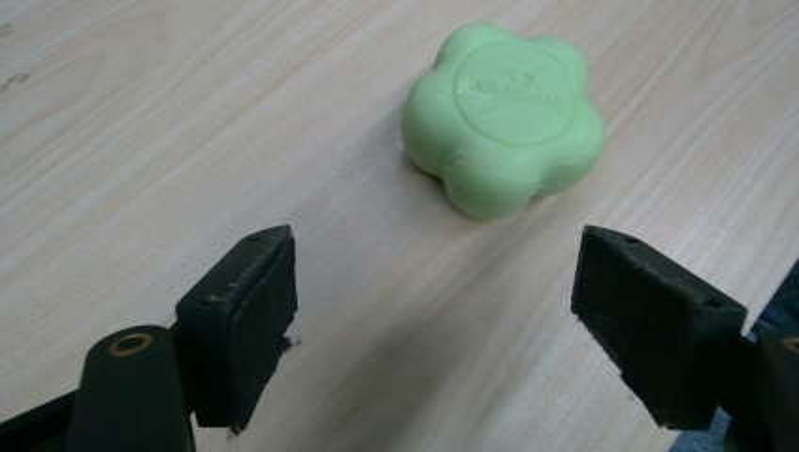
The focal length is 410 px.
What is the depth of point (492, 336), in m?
0.14
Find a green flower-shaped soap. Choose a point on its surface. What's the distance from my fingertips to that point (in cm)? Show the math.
Where the fingertips would meet: at (434, 253), depth ~ 11.4 cm
Green flower-shaped soap: at (504, 129), depth ~ 12.2 cm
Forward = object depth - fingertip depth = 12.2 - 11.4 = 0.8 cm
Right of the fingertips ~ 2.2 cm
Down from the fingertips ~ -3.6 cm
Straight-line distance = sqrt(forward**2 + right**2 + down**2) = sqrt(0.8**2 + 2.2**2 + (-3.6)**2) = 4.3 cm
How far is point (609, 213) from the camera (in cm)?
15.3
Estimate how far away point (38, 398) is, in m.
0.13
